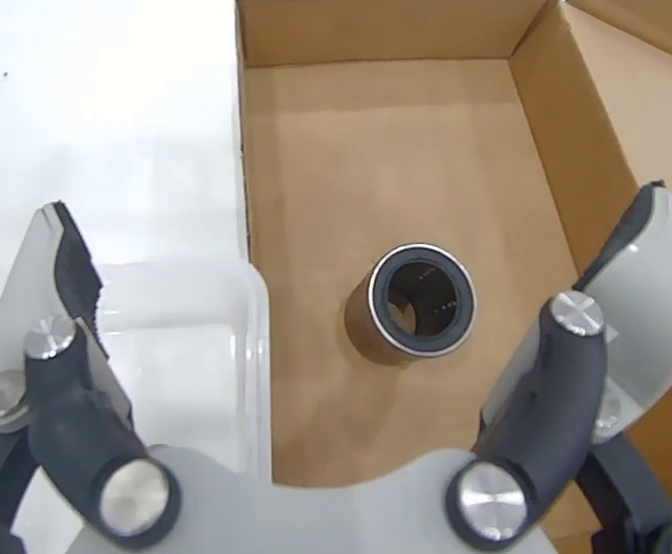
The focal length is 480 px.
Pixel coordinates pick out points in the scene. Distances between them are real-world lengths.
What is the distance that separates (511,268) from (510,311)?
2.7cm

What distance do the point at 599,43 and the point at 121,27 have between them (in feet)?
1.095

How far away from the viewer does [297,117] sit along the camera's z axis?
307mm

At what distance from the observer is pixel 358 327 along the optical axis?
250mm

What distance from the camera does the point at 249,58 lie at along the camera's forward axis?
0.987 feet

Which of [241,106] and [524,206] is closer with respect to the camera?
[241,106]

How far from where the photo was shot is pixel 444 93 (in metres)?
0.322

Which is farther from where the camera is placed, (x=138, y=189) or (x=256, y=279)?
(x=138, y=189)

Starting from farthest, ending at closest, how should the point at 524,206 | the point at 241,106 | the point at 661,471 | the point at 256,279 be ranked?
the point at 524,206 > the point at 661,471 > the point at 241,106 > the point at 256,279

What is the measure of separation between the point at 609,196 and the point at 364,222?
0.145 meters

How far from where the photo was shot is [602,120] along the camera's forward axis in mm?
261

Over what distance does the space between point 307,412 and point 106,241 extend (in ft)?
0.498

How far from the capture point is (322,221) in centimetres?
29.4

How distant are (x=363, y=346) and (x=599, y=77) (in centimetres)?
21.4

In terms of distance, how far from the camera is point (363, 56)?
0.314 meters

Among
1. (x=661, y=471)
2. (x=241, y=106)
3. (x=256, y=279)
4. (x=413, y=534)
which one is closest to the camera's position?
(x=413, y=534)

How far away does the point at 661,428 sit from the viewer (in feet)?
0.860

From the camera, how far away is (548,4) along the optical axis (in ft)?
0.920

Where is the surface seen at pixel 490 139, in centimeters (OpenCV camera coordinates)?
(10.6, -9.4, 31.8)

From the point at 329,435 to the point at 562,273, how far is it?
172 mm

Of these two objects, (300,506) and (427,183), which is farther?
(427,183)

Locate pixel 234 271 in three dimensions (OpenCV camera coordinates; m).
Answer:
(-0.040, -0.003, 0.189)

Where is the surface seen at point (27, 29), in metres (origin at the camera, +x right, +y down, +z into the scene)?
(-0.223, -0.173, 0.304)
